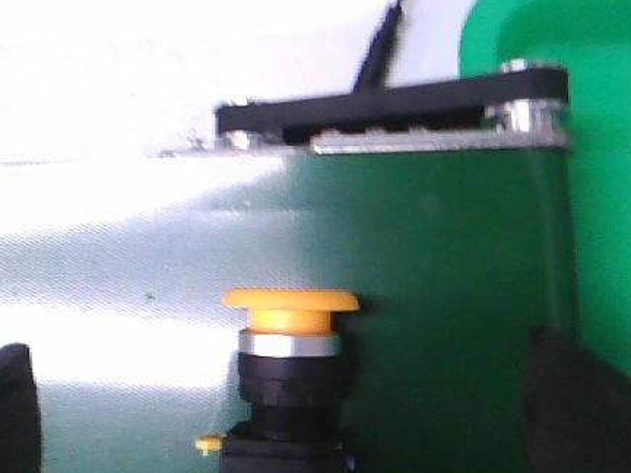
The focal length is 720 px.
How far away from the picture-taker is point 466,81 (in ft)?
0.746

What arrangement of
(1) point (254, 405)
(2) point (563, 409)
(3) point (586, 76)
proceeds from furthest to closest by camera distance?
(3) point (586, 76) > (1) point (254, 405) > (2) point (563, 409)

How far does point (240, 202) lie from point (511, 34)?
127mm

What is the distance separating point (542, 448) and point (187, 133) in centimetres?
21.6

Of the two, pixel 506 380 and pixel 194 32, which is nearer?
pixel 506 380

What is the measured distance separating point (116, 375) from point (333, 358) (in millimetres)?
67

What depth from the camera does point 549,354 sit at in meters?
0.106

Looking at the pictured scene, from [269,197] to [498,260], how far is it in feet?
0.232

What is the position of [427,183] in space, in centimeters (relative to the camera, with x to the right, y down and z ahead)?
(3.4, -1.6, 21.9)

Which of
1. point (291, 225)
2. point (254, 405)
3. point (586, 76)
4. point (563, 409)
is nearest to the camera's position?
point (563, 409)

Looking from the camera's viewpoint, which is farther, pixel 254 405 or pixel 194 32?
pixel 194 32

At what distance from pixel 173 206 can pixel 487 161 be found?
0.318 feet

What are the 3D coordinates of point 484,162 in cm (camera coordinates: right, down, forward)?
(5.1, -2.2, 21.9)

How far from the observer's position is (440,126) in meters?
0.236

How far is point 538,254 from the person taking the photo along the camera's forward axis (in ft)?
0.709

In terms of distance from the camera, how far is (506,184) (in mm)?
218

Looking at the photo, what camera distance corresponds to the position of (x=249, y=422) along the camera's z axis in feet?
0.672

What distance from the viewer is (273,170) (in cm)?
22.2

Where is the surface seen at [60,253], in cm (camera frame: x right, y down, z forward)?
(-7.9, 0.5, 22.1)

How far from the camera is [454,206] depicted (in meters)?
0.218

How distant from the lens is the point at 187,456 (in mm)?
212

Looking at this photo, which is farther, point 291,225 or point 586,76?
point 586,76

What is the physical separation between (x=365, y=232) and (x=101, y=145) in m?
0.135
